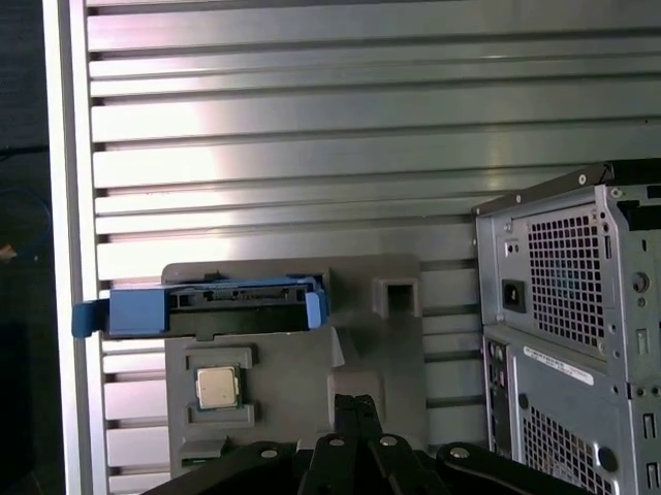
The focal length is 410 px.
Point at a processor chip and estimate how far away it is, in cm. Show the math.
Pixel: (217, 384)
Edges: (196, 388), (238, 388)
Size in pixels = 238 - 196 = 42 px
Physical size ≈ 3.3 cm
Distance from the camera = focal length × physical size / size in pixels = 410 × 3.3 / 42 = 32.2 cm
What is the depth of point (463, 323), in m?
0.35
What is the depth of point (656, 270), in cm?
18.4
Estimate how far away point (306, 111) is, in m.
0.35
